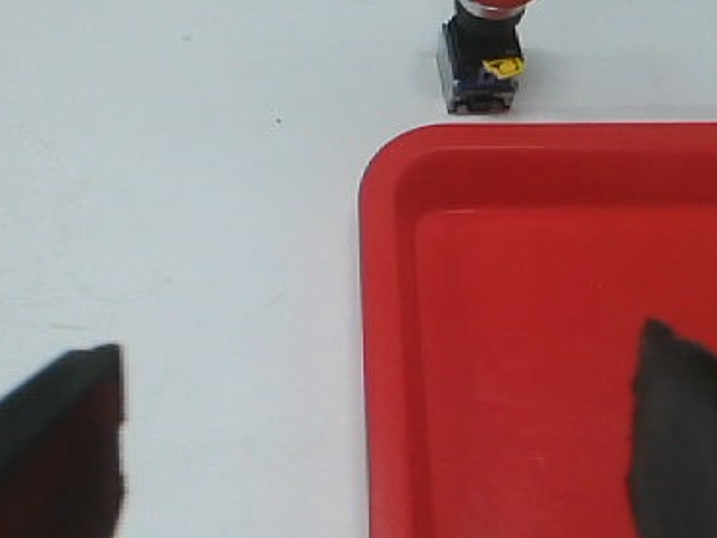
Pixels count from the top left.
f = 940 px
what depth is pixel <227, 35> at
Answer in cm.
approximately 43.6 cm
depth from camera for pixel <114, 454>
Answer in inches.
approximately 4.1 in
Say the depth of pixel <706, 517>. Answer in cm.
approximately 9.6 cm
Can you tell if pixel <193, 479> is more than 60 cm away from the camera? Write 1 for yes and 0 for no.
0
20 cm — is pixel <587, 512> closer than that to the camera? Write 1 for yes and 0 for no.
0
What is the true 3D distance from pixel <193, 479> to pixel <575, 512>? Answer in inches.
approximately 5.4 in
